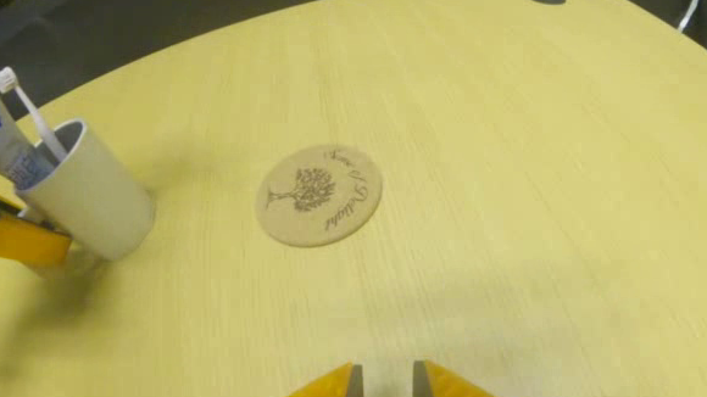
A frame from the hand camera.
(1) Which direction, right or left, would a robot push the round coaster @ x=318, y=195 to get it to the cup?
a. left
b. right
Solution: a.
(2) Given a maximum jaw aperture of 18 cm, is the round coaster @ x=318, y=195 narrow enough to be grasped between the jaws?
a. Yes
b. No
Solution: a.
